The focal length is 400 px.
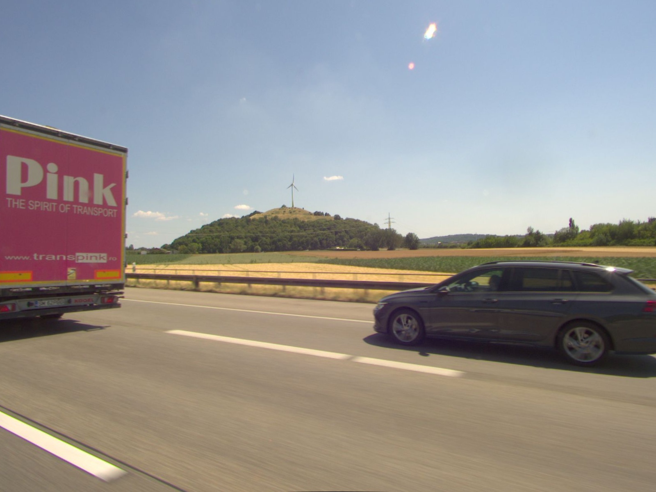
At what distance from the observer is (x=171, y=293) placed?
17.9 meters

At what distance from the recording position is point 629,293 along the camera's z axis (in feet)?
18.3

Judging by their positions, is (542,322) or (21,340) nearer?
(542,322)

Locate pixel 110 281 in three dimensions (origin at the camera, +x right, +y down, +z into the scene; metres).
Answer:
(-4.36, 0.70, 8.13)

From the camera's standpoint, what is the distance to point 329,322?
31.9 ft

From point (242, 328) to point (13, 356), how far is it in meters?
3.97

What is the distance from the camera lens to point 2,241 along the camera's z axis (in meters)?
6.98

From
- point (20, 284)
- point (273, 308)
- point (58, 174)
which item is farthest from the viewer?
point (273, 308)

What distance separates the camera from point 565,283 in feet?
19.3

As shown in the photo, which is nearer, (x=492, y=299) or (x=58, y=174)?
(x=492, y=299)

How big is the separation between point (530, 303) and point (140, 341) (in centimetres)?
673

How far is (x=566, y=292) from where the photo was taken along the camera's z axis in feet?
19.3

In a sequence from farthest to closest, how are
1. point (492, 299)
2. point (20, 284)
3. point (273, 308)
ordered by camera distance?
point (273, 308), point (20, 284), point (492, 299)

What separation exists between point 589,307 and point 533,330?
0.80 metres

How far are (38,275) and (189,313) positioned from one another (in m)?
4.52

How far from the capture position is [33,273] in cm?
700

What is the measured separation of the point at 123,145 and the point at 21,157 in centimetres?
201

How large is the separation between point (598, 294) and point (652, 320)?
0.67 m

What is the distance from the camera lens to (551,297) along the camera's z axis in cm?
584

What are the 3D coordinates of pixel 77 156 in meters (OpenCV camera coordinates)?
(-4.74, -1.62, 7.74)

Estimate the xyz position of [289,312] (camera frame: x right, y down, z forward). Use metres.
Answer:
(-1.12, 1.87, 11.74)

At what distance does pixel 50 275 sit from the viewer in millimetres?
7207

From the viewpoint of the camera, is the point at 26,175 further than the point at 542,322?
Yes
